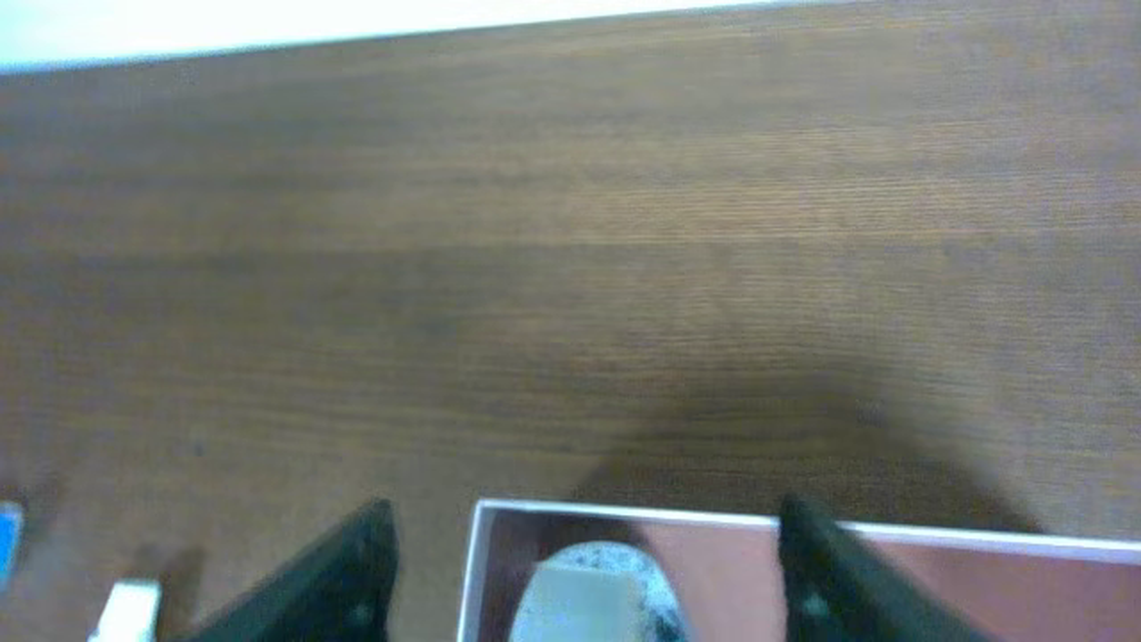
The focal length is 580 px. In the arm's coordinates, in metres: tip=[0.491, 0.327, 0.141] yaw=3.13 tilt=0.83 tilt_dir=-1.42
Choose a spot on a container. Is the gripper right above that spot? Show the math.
Container: at (728, 575)
Going straight down, the gripper lands at: (604, 539)
Offset right in the picture ≈ 0.037 m
Offset up in the picture ≈ -0.011 m
Picture right, in the arm's axes = (cos(yaw), sin(yaw)) = (cos(3.13), sin(3.13)) = (-1.000, 0.012)
Picture up, in the arm's axes = (-sin(yaw), cos(yaw)) = (-0.012, -1.000)
Move = offset right * picture right + offset up * picture up = 0.037 * (-1.000, 0.012) + (-0.011) * (-0.012, -1.000) = (-0.037, 0.011) m
New position = tip + move = (0.491, 0.327) + (-0.037, 0.011) = (0.454, 0.338) m
Distance to move = sqrt((-0.037)^2 + 0.011^2) = 0.039 m
Lined up (within 0.02 m)? 0.039 >= 0.02, so no
